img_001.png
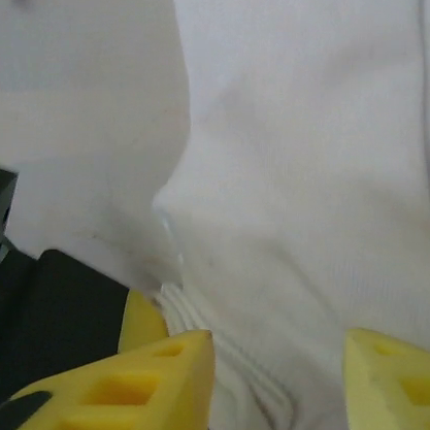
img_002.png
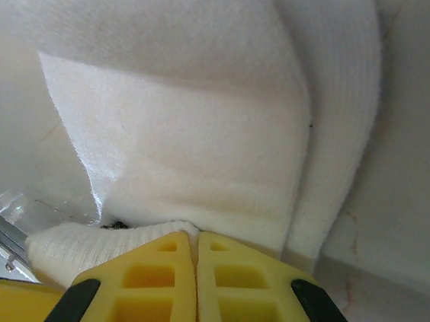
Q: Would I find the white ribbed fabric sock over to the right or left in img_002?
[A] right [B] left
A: B
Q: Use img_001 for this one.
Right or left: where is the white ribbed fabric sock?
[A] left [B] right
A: B
